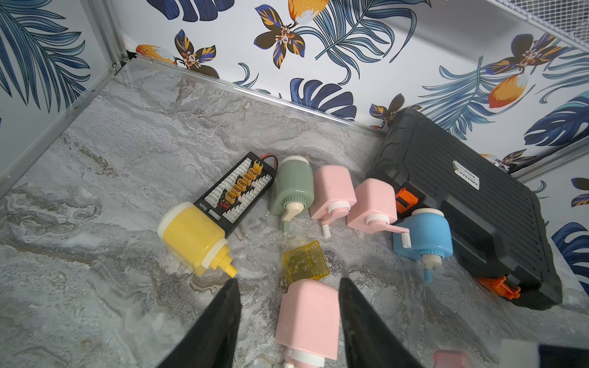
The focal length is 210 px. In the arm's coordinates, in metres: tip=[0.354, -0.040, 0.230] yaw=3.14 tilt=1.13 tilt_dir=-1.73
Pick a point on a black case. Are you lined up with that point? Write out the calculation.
Black case: at (462, 206)
Going straight down, the gripper lands at: (237, 319)
Gap right in the picture: about 0.385 m
Gap up in the picture: about 0.167 m
Picture right, in the arm's axes = (cos(yaw), sin(yaw)) = (cos(3.14), sin(3.14)) = (-1.000, 0.002)
Picture up, in the arm's axes = (-sin(yaw), cos(yaw)) = (-0.002, -1.000)
Move = gap right * picture right + gap up * picture up = 0.385 * (-1.000, 0.002) + 0.167 * (-0.002, -1.000) = (-0.385, -0.166) m
Goal = tip + move = (0.354, -0.040) + (-0.385, -0.166) = (-0.031, -0.206) m
Distance to move = sqrt((-0.385)^2 + (-0.166)^2) = 0.419 m
Lined up (within 0.02 m)? 0.419 >= 0.02, so no
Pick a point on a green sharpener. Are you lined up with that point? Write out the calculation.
Green sharpener: at (294, 188)
Going straight down, the gripper lands at: (237, 319)
Gap right in the picture: about 0.050 m
Gap up in the picture: about 0.142 m
Picture right, in the arm's axes = (cos(yaw), sin(yaw)) = (cos(3.14), sin(3.14)) = (-1.000, 0.002)
Picture up, in the arm's axes = (-sin(yaw), cos(yaw)) = (-0.002, -1.000)
Move = gap right * picture right + gap up * picture up = 0.050 * (-1.000, 0.002) + 0.142 * (-0.002, -1.000) = (-0.050, -0.142) m
Goal = tip + move = (0.354, -0.040) + (-0.050, -0.142) = (0.304, -0.182) m
Distance to move = sqrt((-0.050)^2 + (-0.142)^2) = 0.151 m
Lined up (within 0.02 m)? 0.151 >= 0.02, so no
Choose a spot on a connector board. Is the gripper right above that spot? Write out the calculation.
Connector board: at (238, 191)
Going straight down, the gripper lands at: (237, 319)
Gap right in the picture: about -0.024 m
Gap up in the picture: about 0.159 m
Picture right, in the arm's axes = (cos(yaw), sin(yaw)) = (cos(3.14), sin(3.14)) = (-1.000, 0.002)
Picture up, in the arm's axes = (-sin(yaw), cos(yaw)) = (-0.002, -1.000)
Move = gap right * picture right + gap up * picture up = -0.024 * (-1.000, 0.002) + 0.159 * (-0.002, -1.000) = (0.024, -0.159) m
Goal = tip + move = (0.354, -0.040) + (0.024, -0.159) = (0.378, -0.199) m
Distance to move = sqrt(0.024^2 + (-0.159)^2) = 0.161 m
Lined up (within 0.02 m)? 0.161 >= 0.02, so no
